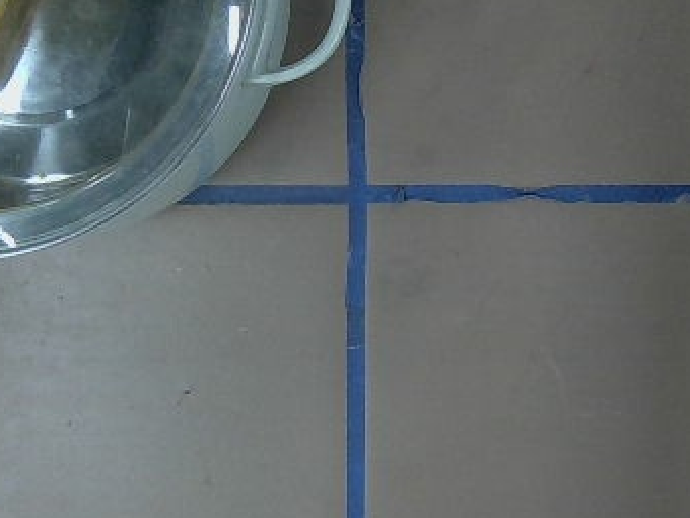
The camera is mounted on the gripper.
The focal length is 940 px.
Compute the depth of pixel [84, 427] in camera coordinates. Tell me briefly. Roughly 21 inches.
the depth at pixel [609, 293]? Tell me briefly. Close to 20 inches.
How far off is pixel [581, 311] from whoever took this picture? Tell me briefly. Around 20 inches.
